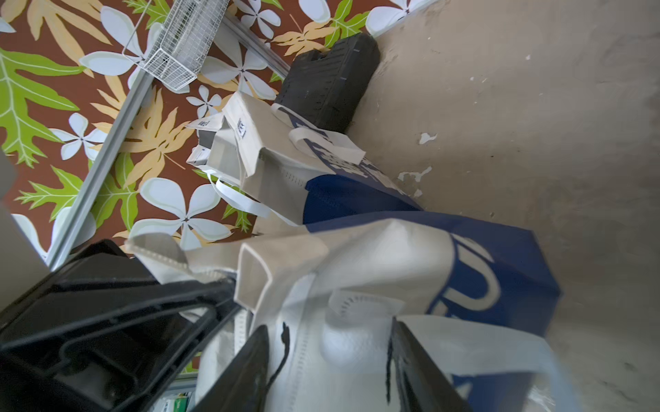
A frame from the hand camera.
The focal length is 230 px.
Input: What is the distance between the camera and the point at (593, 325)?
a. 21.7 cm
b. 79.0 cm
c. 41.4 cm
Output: a.
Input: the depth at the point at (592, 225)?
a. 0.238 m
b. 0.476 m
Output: a.
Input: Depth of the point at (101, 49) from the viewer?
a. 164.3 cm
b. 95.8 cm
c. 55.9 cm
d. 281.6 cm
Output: c.
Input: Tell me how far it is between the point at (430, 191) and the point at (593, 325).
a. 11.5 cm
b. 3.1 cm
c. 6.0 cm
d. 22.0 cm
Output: d.
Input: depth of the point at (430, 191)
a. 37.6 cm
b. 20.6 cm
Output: a.
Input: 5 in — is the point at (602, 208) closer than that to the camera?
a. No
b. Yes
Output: a.
